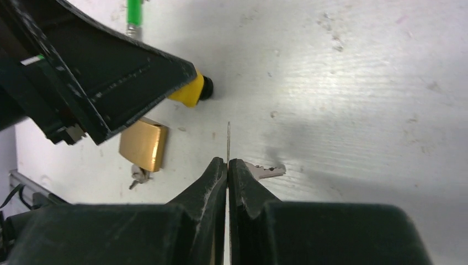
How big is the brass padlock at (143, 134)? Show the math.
True size ≈ 5.4 cm
Edge pixels: (138, 166), (147, 118)
Apparent size = √((147 - 138)² + (166 - 118)²) = 49 px
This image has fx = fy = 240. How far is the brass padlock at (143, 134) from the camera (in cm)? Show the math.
Distance = focal length · true size / apparent size = 240 · 5.4 / 49 = 26.4 cm
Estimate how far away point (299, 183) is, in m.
0.176
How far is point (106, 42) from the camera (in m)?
0.132
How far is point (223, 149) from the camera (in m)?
0.215
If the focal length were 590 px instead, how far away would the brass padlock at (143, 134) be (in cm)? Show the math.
Distance = focal length · true size / apparent size = 590 · 5.4 / 49 = 65.0 cm
